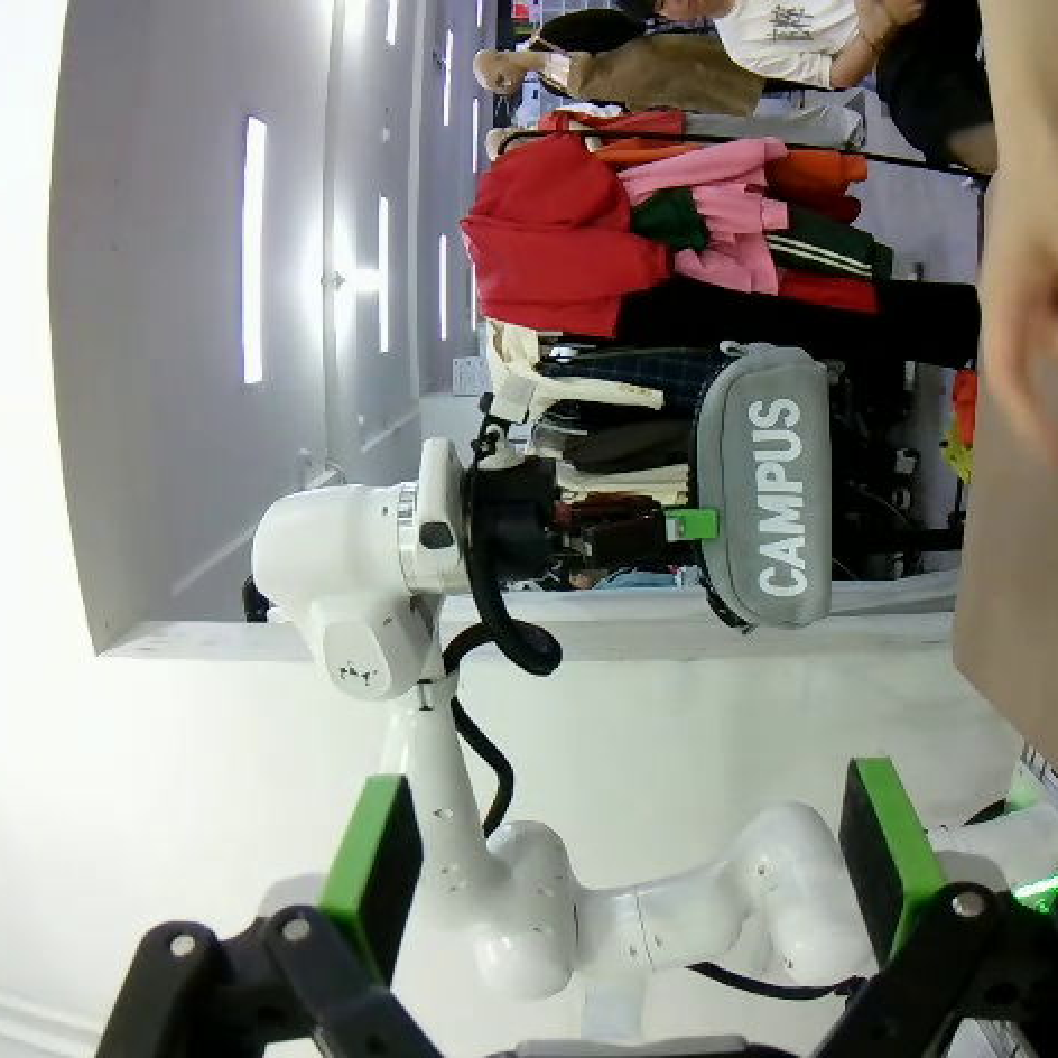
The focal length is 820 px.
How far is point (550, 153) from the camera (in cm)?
162.5
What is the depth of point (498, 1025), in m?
1.978
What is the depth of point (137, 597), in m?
2.063
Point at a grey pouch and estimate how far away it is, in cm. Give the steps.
Position in the image: (763, 420)
Opposite edges: (762, 346), (762, 624)
Apparent size = 624 − 346 = 278 px
True size ≈ 20.7 cm
Depth = focal length × true size ÷ apparent size = 820 × 20.7 ÷ 278 = 61.1 cm
